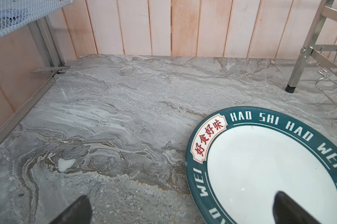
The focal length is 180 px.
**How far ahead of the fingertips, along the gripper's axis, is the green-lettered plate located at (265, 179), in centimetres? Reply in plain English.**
Roughly 9.1 centimeters ahead of the tips.

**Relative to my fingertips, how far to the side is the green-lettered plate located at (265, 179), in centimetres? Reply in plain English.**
Maybe 9.8 centimeters to the right.

